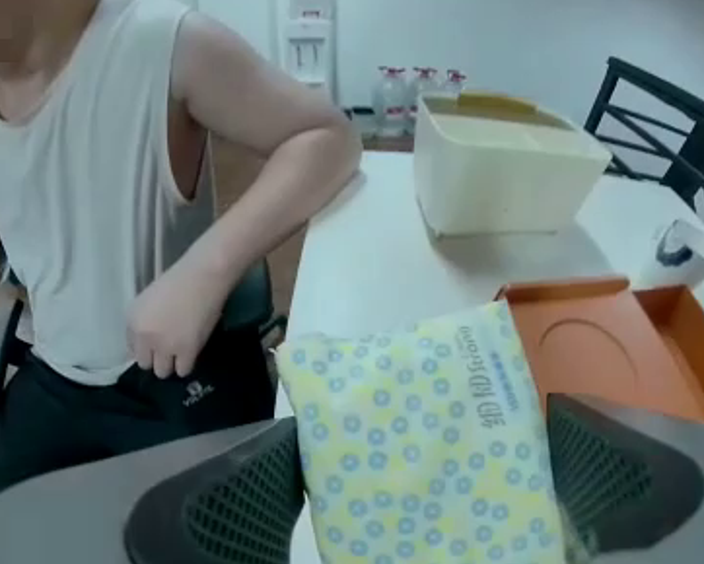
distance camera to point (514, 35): 142.3 cm
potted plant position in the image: not visible
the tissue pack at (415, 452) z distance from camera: 7.6 cm
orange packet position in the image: not in view
